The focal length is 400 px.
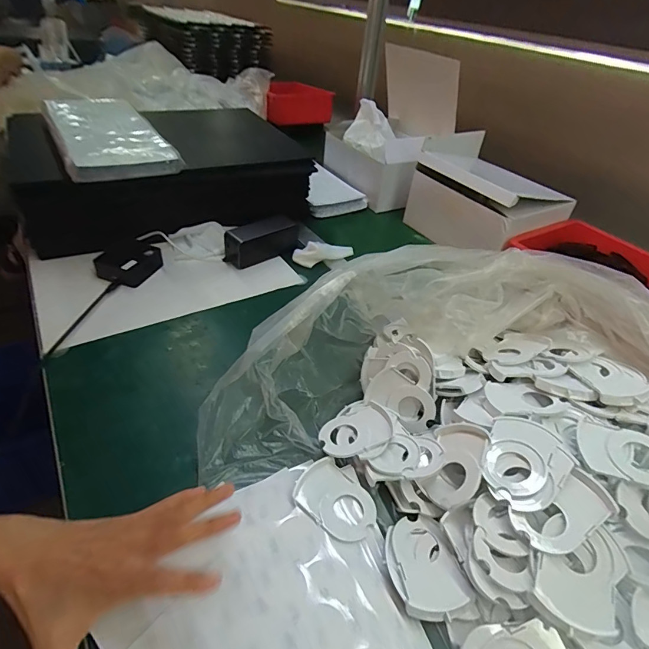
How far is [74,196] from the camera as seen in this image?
58.7 centimetres

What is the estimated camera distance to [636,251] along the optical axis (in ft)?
2.263

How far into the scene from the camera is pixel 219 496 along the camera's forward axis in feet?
1.142

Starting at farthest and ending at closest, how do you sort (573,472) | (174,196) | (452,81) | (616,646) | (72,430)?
(452,81)
(174,196)
(72,430)
(573,472)
(616,646)

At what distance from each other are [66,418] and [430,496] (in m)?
0.395

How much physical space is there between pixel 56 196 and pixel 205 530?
0.532 meters

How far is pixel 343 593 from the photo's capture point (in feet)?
1.098

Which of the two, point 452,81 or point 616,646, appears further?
point 452,81

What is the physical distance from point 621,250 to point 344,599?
0.723 meters

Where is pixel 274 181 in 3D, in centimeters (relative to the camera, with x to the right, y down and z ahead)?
(-9.7, -27.4, 76.1)

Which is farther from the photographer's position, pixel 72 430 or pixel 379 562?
pixel 72 430

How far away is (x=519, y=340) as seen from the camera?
509 millimetres

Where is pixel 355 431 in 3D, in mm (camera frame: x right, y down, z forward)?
(33, 116, 435)

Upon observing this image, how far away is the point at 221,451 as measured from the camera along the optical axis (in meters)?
0.413

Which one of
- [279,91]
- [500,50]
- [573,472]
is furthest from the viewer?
[500,50]

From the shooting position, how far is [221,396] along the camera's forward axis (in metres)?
0.418

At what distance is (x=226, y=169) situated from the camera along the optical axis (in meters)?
0.702

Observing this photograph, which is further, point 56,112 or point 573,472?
point 56,112

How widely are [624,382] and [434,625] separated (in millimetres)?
311

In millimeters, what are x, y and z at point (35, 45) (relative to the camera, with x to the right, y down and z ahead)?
(-1085, -1047, 1476)

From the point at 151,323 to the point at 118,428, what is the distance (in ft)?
0.554

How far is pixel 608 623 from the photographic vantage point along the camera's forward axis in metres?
0.290

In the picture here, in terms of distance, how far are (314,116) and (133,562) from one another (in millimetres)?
1275
